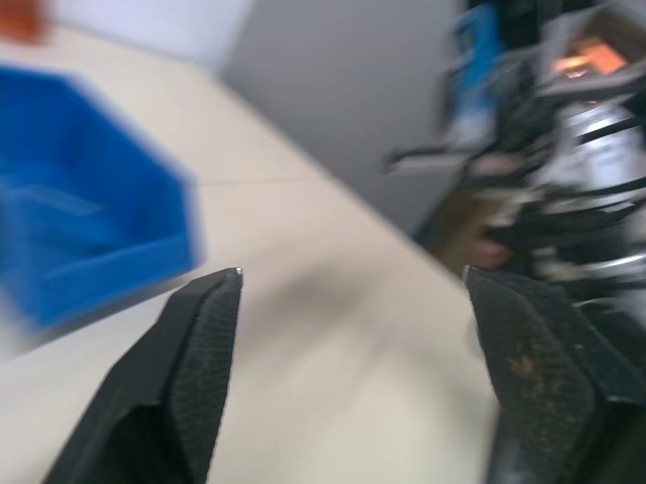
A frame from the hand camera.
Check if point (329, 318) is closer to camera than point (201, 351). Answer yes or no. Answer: No
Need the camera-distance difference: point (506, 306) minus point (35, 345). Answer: Depth difference is -13.0cm.
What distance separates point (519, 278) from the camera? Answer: I'd say 8.5cm.
